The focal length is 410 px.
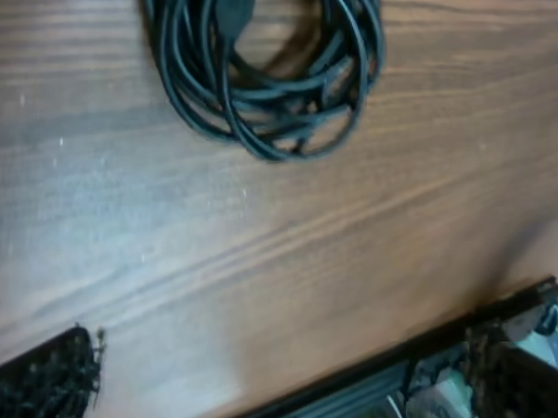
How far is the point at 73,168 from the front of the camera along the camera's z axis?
0.191 metres

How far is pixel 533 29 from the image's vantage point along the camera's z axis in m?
0.264

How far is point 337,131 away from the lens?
9.55 inches

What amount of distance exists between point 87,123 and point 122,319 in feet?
0.418

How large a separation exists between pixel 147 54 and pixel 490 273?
15.91 inches

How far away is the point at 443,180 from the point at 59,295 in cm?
26.9

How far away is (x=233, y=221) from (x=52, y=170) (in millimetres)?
100

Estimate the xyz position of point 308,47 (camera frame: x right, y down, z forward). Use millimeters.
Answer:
(15, -82, 206)

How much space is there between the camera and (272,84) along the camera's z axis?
0.185m

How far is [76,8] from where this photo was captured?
0.157 meters

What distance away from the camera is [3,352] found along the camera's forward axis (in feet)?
0.751

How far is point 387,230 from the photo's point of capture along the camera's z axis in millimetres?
315

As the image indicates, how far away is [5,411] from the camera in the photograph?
0.221 feet

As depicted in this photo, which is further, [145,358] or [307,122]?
[145,358]

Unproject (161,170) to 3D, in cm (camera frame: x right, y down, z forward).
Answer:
(-6.0, -2.0, 20.9)

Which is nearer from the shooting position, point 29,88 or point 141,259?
point 29,88

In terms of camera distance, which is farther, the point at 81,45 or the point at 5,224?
the point at 5,224

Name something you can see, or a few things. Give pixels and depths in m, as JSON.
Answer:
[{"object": "coil", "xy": [260, 55], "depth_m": 0.198}, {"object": "dark rail", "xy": [415, 347], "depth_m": 0.429}]
